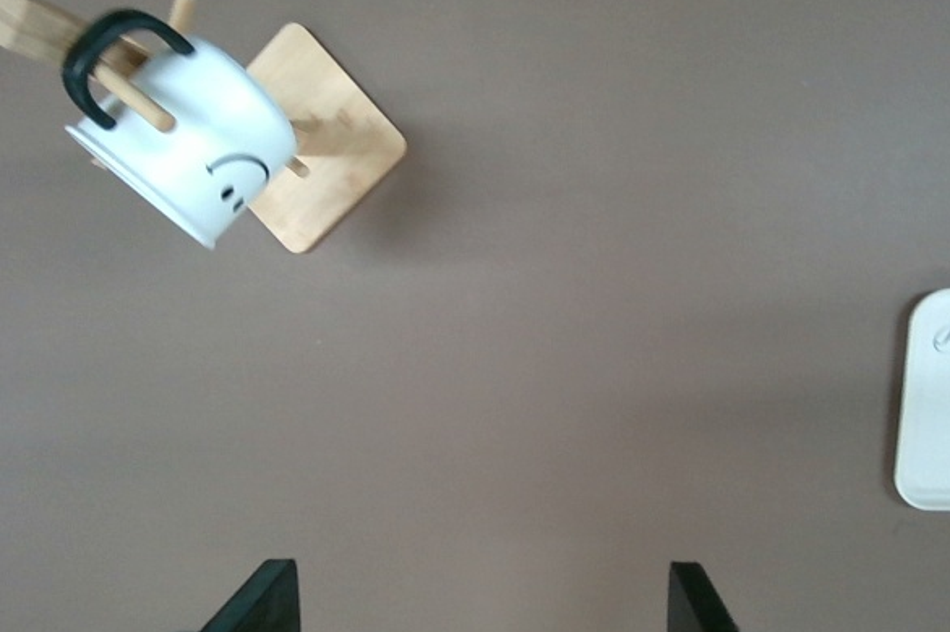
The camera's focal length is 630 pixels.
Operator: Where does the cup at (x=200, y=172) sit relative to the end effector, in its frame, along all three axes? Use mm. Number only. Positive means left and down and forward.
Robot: 168, -148, 193
